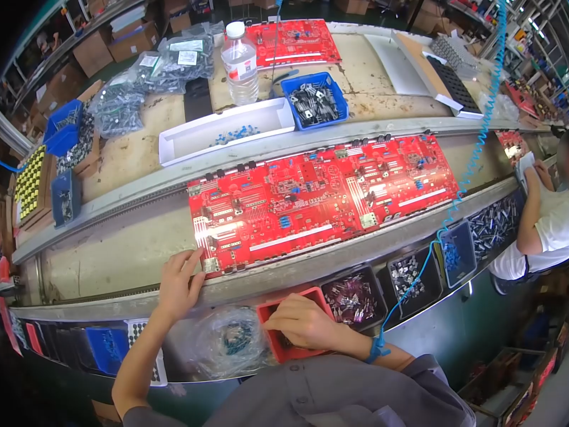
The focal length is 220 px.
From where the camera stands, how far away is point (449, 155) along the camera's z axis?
55.2 centimetres

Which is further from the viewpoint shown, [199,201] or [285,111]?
[285,111]

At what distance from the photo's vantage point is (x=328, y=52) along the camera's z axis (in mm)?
493

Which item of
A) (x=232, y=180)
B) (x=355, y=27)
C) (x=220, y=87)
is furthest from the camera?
(x=355, y=27)

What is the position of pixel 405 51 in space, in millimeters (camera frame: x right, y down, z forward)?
(338, -479, 435)

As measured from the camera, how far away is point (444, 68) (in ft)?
1.695

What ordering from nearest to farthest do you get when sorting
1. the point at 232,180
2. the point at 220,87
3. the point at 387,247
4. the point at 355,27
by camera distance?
the point at 387,247 < the point at 232,180 < the point at 220,87 < the point at 355,27

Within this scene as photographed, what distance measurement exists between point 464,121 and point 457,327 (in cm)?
124.6

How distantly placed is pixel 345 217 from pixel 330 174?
0.302ft

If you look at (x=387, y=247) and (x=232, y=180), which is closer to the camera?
(x=387, y=247)

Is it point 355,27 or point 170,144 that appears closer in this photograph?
point 170,144

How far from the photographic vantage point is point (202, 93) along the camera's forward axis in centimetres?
53.8

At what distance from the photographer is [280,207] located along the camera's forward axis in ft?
1.356

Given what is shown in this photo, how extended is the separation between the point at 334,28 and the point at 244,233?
693 mm

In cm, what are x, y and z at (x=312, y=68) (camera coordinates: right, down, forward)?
(6.9, -40.4, 50.6)

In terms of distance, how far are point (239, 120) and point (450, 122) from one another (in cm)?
59.9

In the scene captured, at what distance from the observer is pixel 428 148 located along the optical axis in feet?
1.509

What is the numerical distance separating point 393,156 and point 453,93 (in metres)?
0.409

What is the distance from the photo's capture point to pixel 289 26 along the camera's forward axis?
47.4 centimetres

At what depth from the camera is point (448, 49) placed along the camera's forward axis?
496 millimetres

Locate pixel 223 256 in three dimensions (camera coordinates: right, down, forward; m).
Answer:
(-0.114, 0.079, 0.388)

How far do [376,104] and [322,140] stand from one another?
216 millimetres

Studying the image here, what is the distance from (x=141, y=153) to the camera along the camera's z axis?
1.445 ft
